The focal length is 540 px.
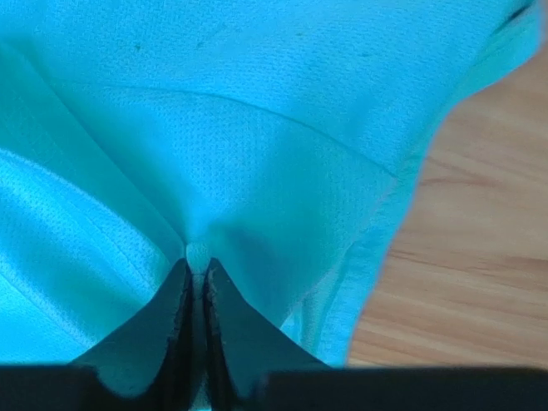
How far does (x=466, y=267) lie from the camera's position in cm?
21.1

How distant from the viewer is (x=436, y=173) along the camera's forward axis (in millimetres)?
198

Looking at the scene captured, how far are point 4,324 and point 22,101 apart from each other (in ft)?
0.306

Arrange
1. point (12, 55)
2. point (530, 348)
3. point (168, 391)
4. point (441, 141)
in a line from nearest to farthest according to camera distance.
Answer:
point (168, 391) < point (12, 55) < point (441, 141) < point (530, 348)

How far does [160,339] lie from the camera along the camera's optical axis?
8.7 cm

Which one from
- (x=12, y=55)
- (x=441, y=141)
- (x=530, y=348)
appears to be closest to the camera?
(x=12, y=55)

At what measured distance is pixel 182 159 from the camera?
0.177m

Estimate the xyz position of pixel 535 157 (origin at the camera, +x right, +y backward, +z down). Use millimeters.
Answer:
(90, -198, -17)

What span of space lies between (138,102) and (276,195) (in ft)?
0.182

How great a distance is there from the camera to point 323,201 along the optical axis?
7.21 inches

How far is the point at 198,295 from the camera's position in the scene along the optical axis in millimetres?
134

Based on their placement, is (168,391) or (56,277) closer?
(168,391)

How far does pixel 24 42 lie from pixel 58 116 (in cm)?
2.7

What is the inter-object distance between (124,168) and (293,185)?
5.8 centimetres

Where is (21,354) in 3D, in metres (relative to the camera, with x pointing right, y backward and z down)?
(-0.104, -0.209, 0.062)

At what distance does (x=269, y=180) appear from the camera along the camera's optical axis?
0.588 ft

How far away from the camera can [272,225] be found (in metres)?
0.181

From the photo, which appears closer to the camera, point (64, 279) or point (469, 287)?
point (64, 279)

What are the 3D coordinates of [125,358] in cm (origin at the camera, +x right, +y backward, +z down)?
(-2.2, -7.8, 2.3)

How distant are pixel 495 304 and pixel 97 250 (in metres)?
0.150

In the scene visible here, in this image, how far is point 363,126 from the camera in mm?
182

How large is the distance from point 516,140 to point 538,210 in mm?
28

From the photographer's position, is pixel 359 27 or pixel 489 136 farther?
pixel 489 136
